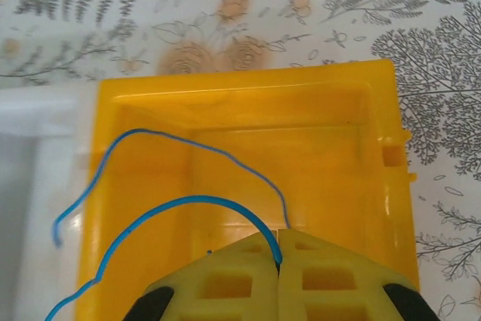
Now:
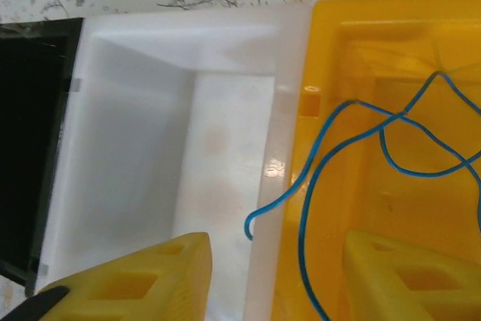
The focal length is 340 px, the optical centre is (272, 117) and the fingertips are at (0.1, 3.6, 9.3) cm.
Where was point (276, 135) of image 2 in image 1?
[77, 187]
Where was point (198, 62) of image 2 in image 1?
[38, 129]
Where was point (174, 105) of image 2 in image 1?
[14, 173]
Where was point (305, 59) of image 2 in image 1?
[95, 125]
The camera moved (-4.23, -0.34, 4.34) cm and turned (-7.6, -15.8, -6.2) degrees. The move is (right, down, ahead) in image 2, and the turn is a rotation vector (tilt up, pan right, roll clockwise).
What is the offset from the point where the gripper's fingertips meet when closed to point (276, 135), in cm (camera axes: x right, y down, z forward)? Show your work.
Same point in image 1: (77, 187)
Lens distortion: small
With the camera's turn undone = (77, 187) rotated by (7.6, 15.8, 6.2) degrees = (186, 122)
Parallax in x = 186 - 276 = -90 px
Pixels from centre = 186 - 272 = -86 px
Depth = (focal length * move right - pixels from centre * move ahead) / parallax = (340 * (-4.23) - (-86) * 4.34) / (-90) = (-1438.2 - (-373.24)) / (-90) = -1064.96 / (-90) = 11.8 cm
Right of the camera = (x - centre x) * depth / focal length = (276 - 272) * 11.8 / 340 = 0.1 cm
Down from the camera = (y - centre y) * depth / focal length = (135 - 117) * 11.8 / 340 = 0.6 cm
Offset = (right, down, depth) - fingertips = (0.1, 0.6, 11.8) - (0.1, 3.6, 9.3) = (0.0, -3.0, 2.5) cm
Between the fingers? no
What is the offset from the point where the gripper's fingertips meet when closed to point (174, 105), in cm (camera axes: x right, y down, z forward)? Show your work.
Same point in image 1: (14, 173)
Lens distortion: small, but there's too little parallax to triangulate reliably
Depth: about 22.1 cm
Right of the camera = (x - centre x) * depth / focal length = (174 - 272) * 22.1 / 340 = -6.4 cm
Down from the camera = (y - centre y) * depth / focal length = (105 - 117) * 22.1 / 340 = -0.8 cm
Offset = (right, down, depth) - fingertips = (-6.4, -0.8, 22.1) - (0.1, 3.6, 9.3) = (-6.5, -4.4, 12.8) cm
Between the fingers? no
